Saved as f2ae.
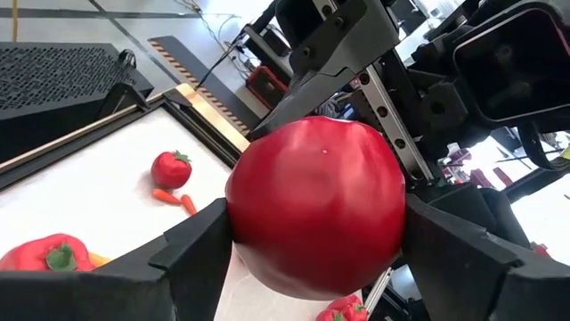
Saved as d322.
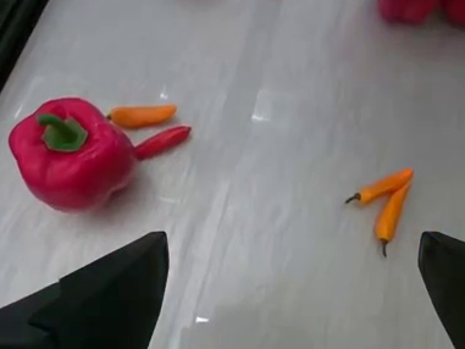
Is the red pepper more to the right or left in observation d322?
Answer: left
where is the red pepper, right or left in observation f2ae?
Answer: left
